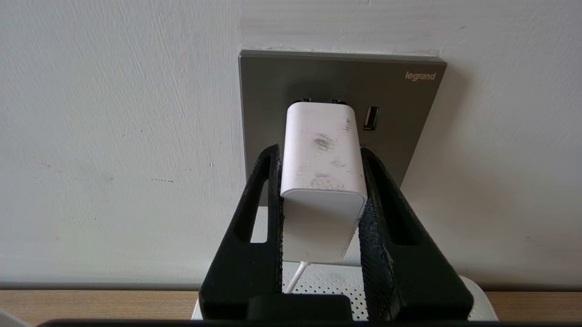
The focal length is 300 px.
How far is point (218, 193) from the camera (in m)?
0.183
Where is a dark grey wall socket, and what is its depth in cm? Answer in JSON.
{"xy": [384, 84], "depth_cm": 12.9}
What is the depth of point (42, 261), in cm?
22.9
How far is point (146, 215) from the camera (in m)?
0.196
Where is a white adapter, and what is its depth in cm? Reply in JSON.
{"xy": [324, 194], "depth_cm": 9.8}
